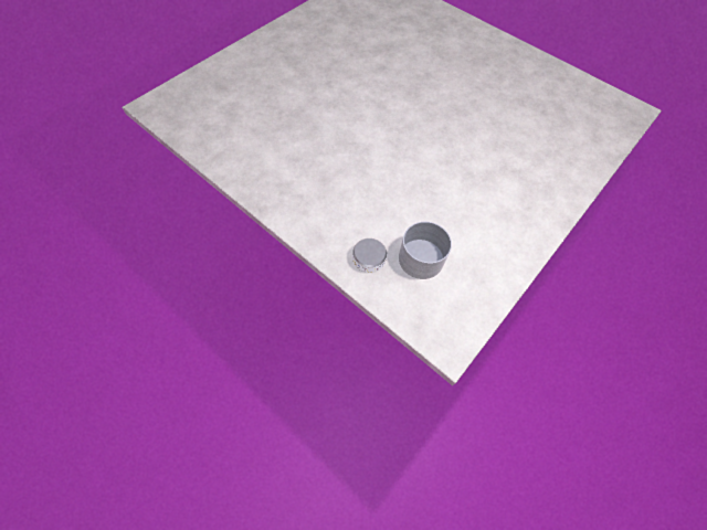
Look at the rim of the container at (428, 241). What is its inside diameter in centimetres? 11.1 cm
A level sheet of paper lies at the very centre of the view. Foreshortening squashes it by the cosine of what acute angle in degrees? 29°
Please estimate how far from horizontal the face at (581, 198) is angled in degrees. 0°
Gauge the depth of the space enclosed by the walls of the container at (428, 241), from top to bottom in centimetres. 7.9 cm
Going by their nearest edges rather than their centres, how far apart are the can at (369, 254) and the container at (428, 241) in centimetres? 3.3 cm
